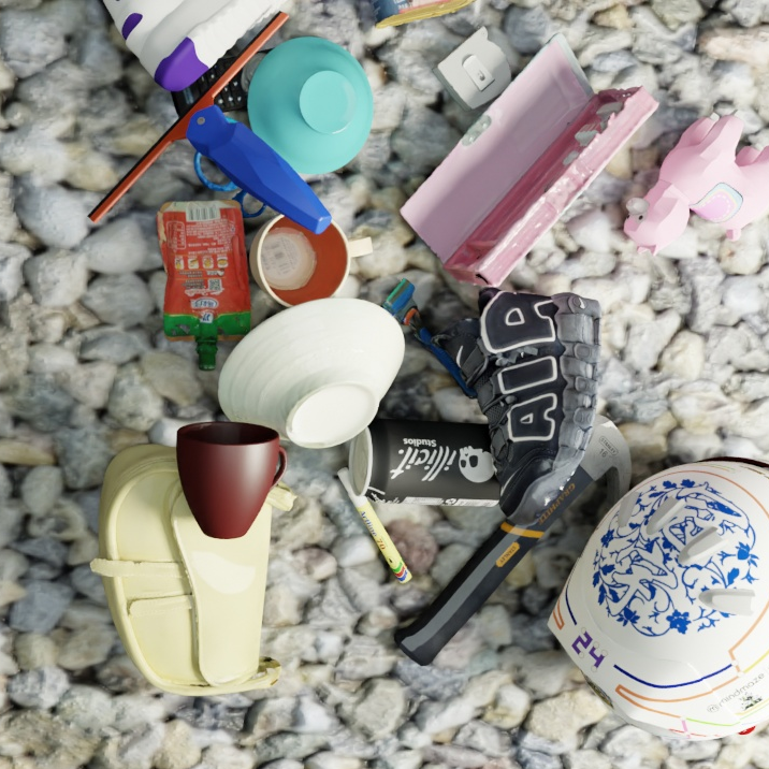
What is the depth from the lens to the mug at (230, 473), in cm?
84.8
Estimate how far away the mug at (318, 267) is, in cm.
88.3
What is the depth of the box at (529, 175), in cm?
91.6
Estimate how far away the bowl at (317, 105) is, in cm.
88.2
